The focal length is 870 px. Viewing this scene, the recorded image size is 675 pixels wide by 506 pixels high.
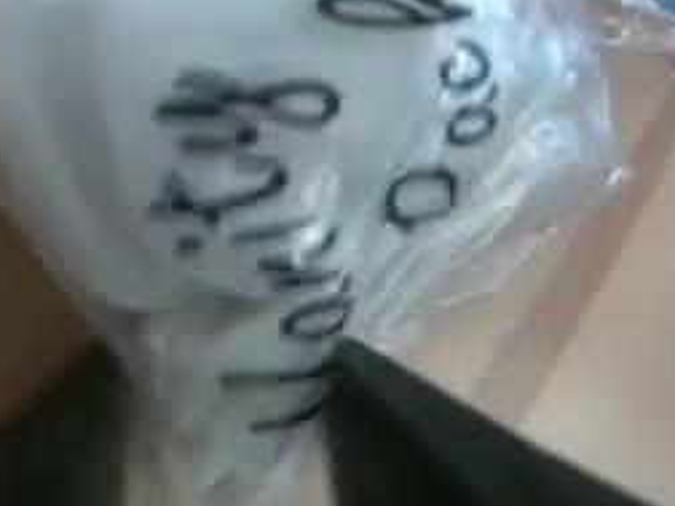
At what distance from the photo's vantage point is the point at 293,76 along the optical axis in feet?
0.290

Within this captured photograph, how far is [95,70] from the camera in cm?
8.0

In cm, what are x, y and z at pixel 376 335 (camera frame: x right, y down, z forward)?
(0.4, 1.0, 11.0)

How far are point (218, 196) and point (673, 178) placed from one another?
136 mm

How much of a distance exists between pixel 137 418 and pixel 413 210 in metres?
0.044

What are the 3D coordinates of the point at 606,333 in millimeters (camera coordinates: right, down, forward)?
(51, 16, 186)

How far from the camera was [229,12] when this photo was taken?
8.3cm

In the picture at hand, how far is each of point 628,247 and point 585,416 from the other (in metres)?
0.035

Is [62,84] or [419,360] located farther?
[419,360]

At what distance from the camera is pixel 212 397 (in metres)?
0.099

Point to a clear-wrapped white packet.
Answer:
[287,191]

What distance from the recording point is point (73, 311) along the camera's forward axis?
107 millimetres

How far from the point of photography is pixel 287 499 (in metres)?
0.133

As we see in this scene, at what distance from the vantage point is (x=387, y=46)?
93 mm

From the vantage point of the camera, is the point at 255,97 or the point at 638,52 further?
the point at 638,52

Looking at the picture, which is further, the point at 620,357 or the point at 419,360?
the point at 620,357

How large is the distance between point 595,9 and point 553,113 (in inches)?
2.37

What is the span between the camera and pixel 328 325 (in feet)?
0.329
